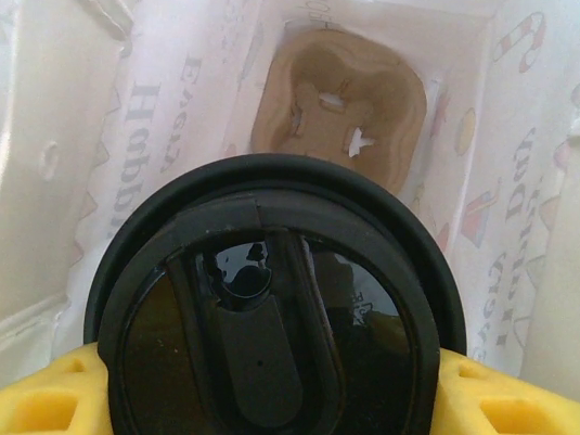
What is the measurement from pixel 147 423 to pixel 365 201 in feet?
0.196

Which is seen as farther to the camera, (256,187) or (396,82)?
(396,82)

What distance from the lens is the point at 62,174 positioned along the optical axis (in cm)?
11.2

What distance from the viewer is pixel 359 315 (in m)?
0.080

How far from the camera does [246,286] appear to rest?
0.263 ft

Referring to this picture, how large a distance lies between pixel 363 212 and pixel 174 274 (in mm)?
42

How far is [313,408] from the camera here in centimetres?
7.7

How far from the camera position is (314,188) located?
0.308ft

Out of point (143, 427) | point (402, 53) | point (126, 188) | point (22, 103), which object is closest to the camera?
point (143, 427)

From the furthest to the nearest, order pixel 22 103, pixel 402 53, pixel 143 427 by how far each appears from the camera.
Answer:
pixel 402 53 → pixel 22 103 → pixel 143 427

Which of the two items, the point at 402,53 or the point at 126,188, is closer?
the point at 126,188

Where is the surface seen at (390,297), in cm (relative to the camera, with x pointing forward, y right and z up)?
(8.0, 1.9, -1.5)

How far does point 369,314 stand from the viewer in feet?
0.262

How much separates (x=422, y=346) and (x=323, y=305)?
20 millimetres

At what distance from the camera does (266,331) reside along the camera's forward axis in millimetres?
78

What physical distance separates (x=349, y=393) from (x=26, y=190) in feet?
0.276

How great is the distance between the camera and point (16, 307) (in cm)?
10.1

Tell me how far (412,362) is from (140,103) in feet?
0.394

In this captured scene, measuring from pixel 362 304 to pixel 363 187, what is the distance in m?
0.026

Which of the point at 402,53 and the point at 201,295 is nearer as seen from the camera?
the point at 201,295

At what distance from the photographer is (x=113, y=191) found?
0.141 m

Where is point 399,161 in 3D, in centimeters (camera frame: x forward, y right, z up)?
(27.6, 7.1, 3.7)

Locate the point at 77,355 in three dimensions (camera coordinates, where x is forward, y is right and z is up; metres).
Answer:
(0.082, -0.042, -0.027)
